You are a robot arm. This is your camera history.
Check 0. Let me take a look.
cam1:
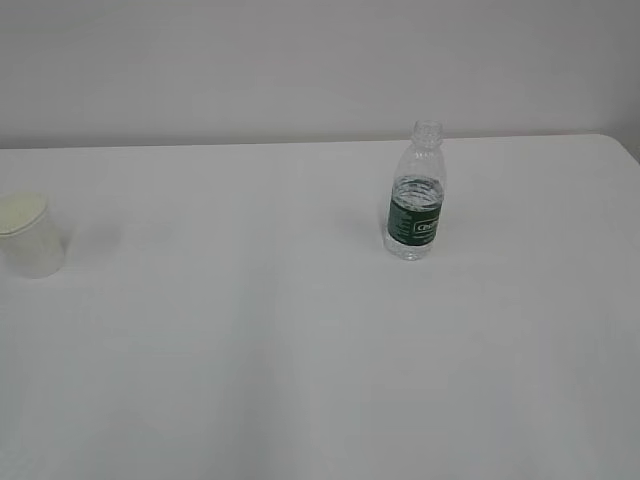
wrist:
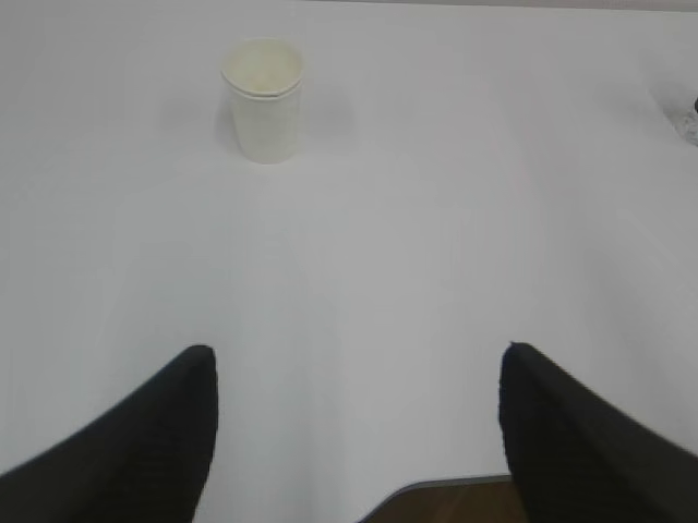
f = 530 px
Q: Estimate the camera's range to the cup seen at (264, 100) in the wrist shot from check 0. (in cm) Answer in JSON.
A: {"estimate_cm": 42.9}
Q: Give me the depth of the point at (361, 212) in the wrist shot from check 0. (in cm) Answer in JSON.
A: {"estimate_cm": 47.2}
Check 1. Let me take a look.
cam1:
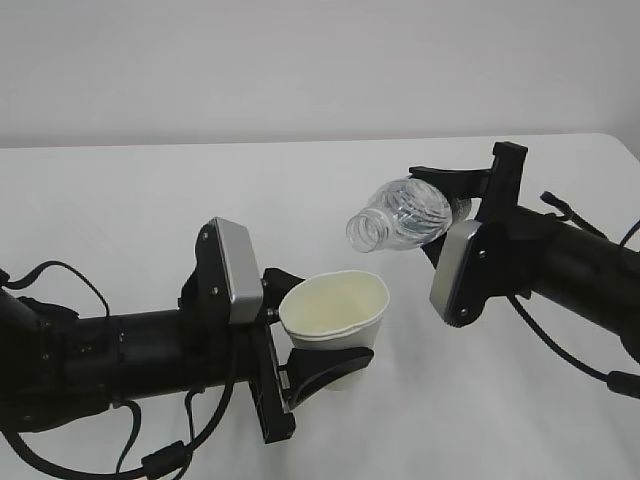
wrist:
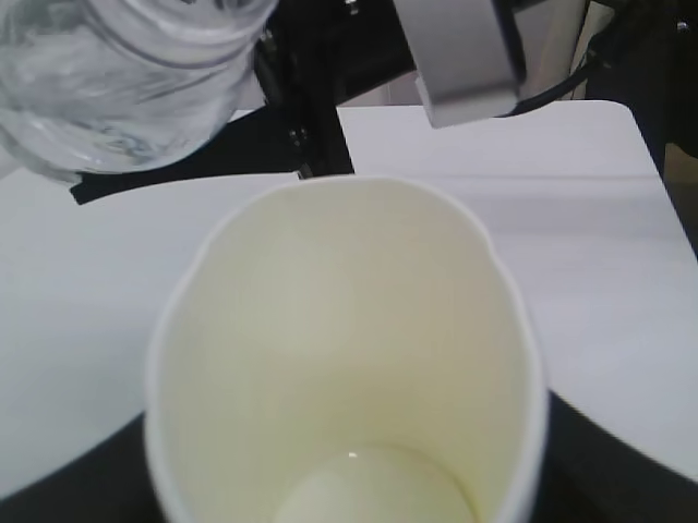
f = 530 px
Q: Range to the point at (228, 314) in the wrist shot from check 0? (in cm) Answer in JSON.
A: {"estimate_cm": 39.9}
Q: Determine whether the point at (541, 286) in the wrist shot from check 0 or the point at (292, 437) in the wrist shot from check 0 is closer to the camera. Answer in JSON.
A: {"estimate": "point at (292, 437) in the wrist shot from check 0"}
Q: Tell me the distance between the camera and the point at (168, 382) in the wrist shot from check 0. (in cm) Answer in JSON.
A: {"estimate_cm": 9.7}
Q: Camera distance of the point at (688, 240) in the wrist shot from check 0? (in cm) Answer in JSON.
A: {"estimate_cm": 47.9}
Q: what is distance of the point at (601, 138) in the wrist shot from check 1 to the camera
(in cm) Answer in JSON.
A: {"estimate_cm": 46.1}
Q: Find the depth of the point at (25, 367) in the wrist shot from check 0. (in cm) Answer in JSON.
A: {"estimate_cm": 36.3}
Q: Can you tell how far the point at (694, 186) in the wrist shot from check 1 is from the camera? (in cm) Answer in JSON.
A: {"estimate_cm": 112.0}
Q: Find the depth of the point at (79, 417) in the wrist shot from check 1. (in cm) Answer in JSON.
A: {"estimate_cm": 26.6}
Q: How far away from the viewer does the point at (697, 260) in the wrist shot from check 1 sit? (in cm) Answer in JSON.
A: {"estimate_cm": 31.9}
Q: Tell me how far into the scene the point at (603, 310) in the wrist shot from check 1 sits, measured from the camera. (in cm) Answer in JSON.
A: {"estimate_cm": 29.0}
